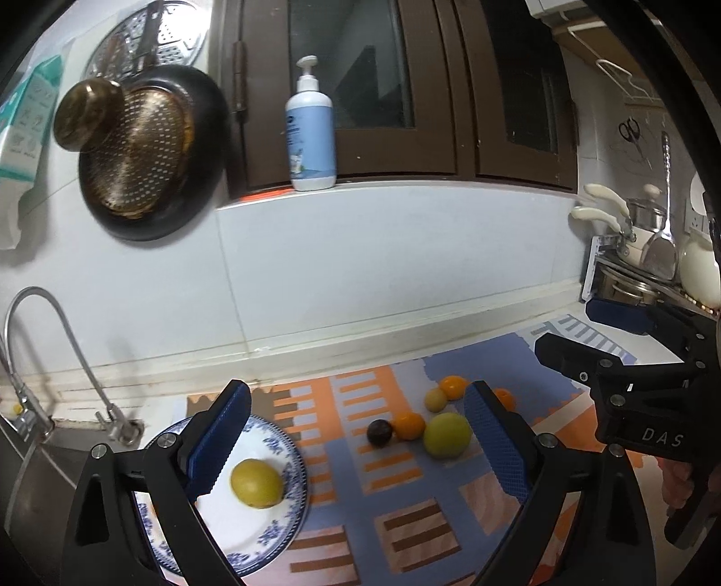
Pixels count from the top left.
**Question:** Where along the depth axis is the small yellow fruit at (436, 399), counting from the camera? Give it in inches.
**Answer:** The estimated depth of the small yellow fruit at (436, 399) from the camera is 11.8in.

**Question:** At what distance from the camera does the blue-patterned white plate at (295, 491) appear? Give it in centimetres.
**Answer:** Seen from the camera, the blue-patterned white plate at (295, 491) lies at a depth of 21.2cm.

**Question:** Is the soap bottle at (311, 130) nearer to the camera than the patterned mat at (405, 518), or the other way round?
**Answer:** In the comparison between the patterned mat at (405, 518) and the soap bottle at (311, 130), the closer to the camera is the patterned mat.

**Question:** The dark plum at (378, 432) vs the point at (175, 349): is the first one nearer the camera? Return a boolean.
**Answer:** True

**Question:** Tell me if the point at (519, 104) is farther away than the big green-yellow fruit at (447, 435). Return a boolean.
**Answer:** True

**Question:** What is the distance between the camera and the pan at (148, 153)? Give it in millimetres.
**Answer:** The pan at (148, 153) has a depth from the camera of 199mm.

